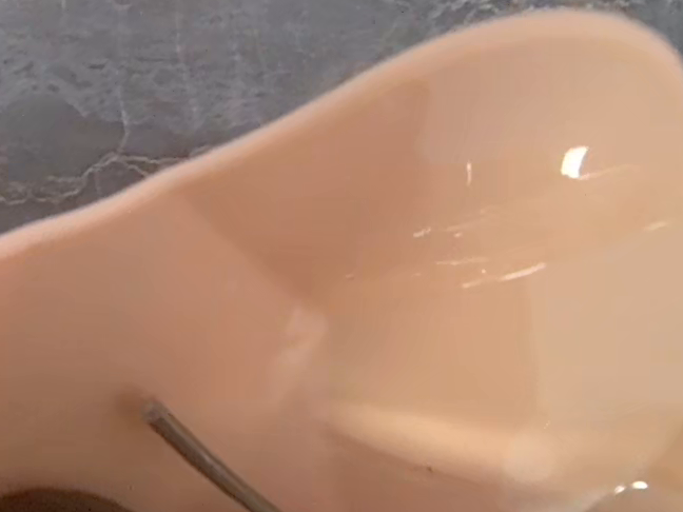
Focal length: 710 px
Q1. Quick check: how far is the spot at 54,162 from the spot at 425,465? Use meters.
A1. 0.092 m.

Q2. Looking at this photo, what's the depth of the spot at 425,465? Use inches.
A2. 6.2 in.

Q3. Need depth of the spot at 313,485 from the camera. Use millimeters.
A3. 148 mm.

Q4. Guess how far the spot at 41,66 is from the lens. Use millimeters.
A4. 121 mm.

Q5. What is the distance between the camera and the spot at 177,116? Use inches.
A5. 5.3 in.

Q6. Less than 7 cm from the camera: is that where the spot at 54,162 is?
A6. No.

